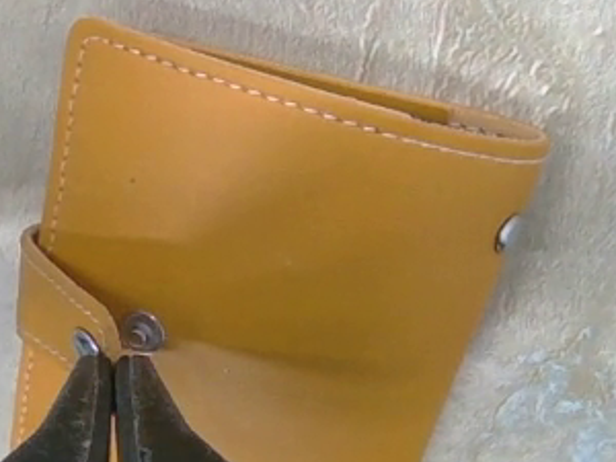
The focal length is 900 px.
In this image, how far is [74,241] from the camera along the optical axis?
15.0 centimetres

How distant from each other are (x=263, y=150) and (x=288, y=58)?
2.6 centimetres

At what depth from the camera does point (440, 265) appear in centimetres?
14.3

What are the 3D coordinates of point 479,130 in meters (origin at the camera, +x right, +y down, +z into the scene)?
(0.025, -0.015, 0.147)

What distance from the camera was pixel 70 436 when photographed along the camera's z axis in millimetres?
99

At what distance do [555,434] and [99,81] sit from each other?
0.10 meters

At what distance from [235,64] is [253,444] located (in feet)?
0.22

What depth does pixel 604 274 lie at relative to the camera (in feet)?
0.52

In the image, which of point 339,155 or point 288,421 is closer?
point 339,155

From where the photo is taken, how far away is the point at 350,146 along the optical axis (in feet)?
0.44

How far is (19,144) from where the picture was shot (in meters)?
0.17

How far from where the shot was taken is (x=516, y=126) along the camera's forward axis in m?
0.15

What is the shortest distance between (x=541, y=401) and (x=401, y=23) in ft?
0.24

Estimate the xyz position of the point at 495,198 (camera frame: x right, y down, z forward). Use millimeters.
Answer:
(27, -5, 140)

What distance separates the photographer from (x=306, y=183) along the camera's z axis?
0.14 meters

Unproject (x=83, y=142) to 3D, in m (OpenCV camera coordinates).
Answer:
(-0.037, -0.015, 0.144)

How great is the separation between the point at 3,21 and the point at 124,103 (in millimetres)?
41

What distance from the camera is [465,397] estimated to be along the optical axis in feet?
0.57
